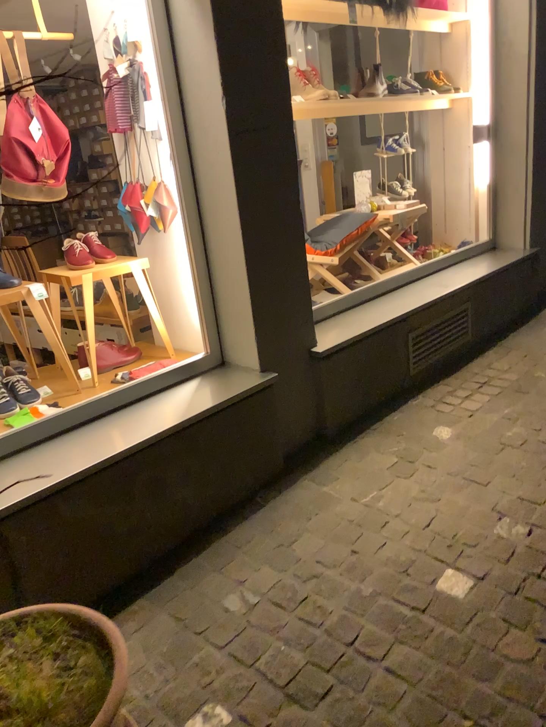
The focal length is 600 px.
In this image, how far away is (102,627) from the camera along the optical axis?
4.45 feet

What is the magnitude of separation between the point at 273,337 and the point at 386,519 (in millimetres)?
830

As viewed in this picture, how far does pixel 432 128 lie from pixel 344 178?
0.75m

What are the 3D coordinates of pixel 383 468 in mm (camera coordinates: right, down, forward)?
(452, 456, 2434)

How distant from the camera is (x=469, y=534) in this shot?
2.00 meters

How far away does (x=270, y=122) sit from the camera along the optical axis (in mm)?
2260

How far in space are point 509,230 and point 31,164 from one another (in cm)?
301

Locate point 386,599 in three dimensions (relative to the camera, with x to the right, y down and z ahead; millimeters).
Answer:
(341, 723, 1788)

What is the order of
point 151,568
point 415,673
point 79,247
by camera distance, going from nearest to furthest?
point 415,673 → point 151,568 → point 79,247

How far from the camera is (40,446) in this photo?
199 cm

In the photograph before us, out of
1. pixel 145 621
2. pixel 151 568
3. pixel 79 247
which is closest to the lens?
pixel 145 621

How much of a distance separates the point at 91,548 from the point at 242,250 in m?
1.16

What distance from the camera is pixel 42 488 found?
4.19 ft

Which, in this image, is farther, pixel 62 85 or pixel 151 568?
pixel 62 85

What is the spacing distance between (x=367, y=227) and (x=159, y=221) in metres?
1.36

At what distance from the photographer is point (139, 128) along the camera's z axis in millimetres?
2406

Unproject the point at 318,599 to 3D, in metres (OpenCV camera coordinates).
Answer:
(0.14, 0.74, 1.82)

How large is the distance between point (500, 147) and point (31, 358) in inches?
124

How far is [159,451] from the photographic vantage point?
202cm

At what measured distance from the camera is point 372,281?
340cm

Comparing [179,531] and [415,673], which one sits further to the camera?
[179,531]

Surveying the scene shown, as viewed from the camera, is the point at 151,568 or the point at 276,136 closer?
the point at 151,568

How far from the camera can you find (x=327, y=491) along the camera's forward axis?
2.33 m
